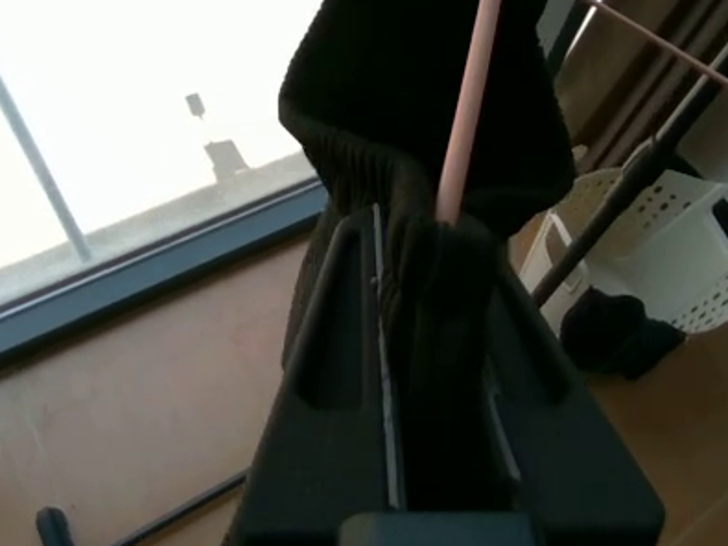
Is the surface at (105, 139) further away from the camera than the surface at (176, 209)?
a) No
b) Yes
a
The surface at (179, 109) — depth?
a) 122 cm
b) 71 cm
a
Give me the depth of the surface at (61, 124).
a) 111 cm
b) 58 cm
a
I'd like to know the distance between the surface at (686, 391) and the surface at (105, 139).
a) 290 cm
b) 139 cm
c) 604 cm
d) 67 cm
b
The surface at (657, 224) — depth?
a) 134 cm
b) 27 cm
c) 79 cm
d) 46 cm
a
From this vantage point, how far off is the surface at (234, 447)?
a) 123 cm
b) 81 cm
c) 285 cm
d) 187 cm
a
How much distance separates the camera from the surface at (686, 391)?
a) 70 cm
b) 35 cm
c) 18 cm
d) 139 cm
d
